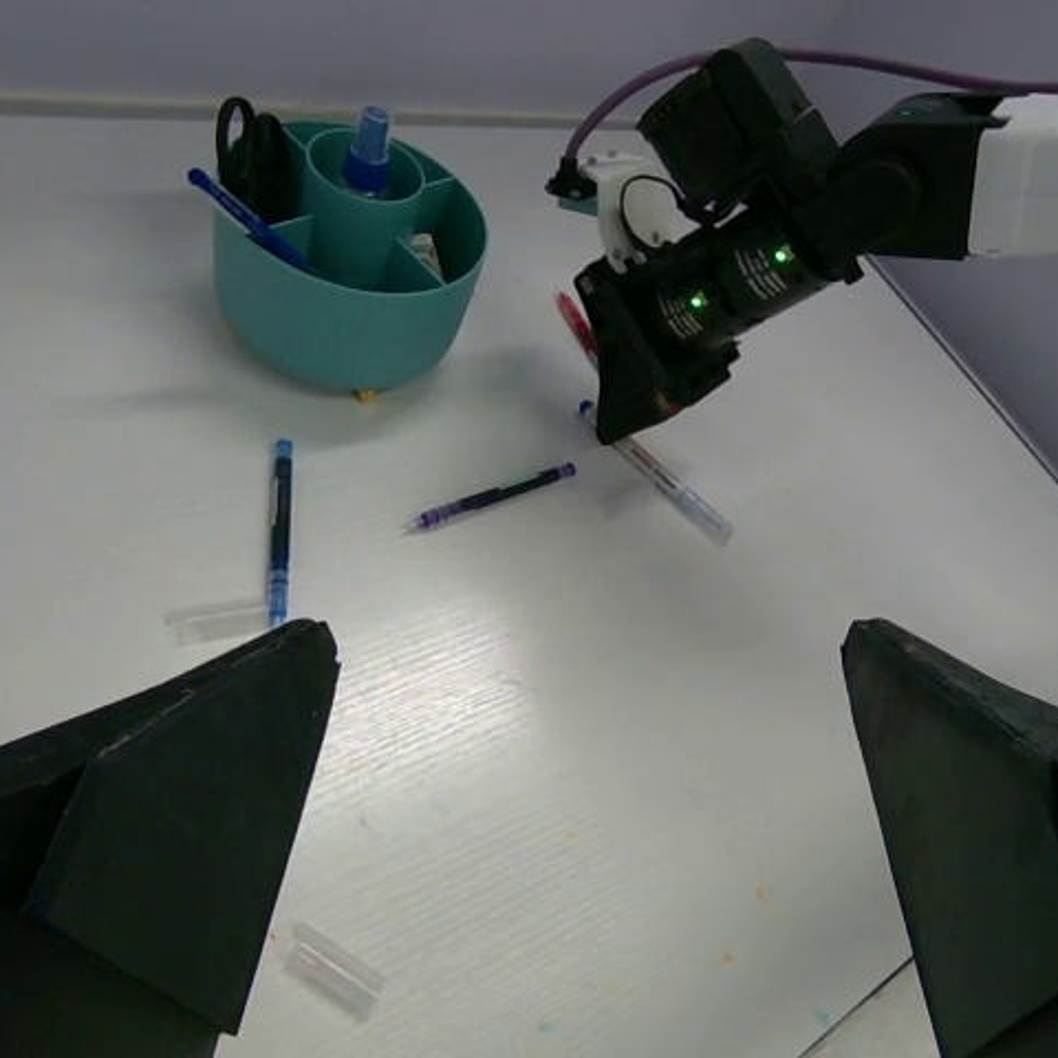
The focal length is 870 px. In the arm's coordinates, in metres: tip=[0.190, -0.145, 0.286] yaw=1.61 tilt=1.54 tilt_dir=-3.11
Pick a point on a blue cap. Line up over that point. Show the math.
Blue cap: at (366, 159)
Going straight down, the gripper lands at: (361, 961)
Error right in the image ≈ -0.077 m
Error up in the image ≈ 0.340 m
Image right, in the arm's axes = (cos(yaw), sin(yaw)) = (cos(1.61), sin(1.61)) = (-0.039, 0.999)
Image up, in the arm's axes = (-sin(yaw), cos(yaw)) = (-0.999, -0.039)
Move = error right × image right + error up × image up = -0.077 × (-0.039, 0.999) + 0.340 × (-0.999, -0.039) = (-0.337, -0.090) m
Target = tip + move = (0.190, -0.145) + (-0.337, -0.090) = (-0.147, -0.235) m
Length of the move = √((-0.337)² + (-0.090)²) = 0.349 m
Lined up already (within 0.02 m)? 0.349 ≥ 0.02, so no
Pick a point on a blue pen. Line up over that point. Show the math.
Blue pen: at (258, 230)
Going straight down, the gripper lands at: (361, 961)
Error right in the image ≈ -0.118 m
Error up in the image ≈ 0.304 m
Image right, in the arm's axes = (cos(yaw), sin(yaw)) = (cos(1.61), sin(1.61)) = (-0.039, 0.999)
Image up, in the arm's axes = (-sin(yaw), cos(yaw)) = (-0.999, -0.039)
Move = error right × image right + error up × image up = -0.118 × (-0.039, 0.999) + 0.304 × (-0.999, -0.039) = (-0.299, -0.130) m
Target = tip + move = (0.190, -0.145) + (-0.299, -0.130) = (-0.109, -0.275) m
Length of the move = √((-0.299)² + (-0.130)²) = 0.326 m
Lined up already (within 0.02 m)? 0.326 ≥ 0.02, so no
